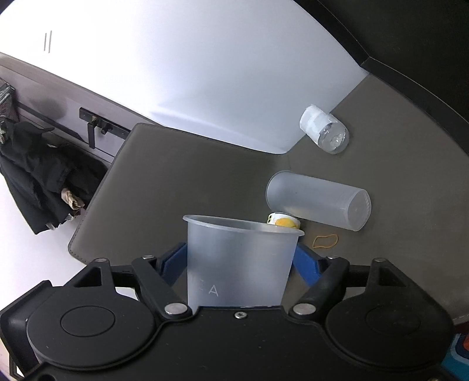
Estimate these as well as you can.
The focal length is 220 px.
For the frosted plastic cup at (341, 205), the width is 7 cm.
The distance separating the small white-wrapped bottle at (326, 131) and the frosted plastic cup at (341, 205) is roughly 14 cm.
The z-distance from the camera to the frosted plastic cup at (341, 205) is 28 cm.
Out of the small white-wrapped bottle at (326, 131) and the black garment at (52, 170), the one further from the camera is the black garment.
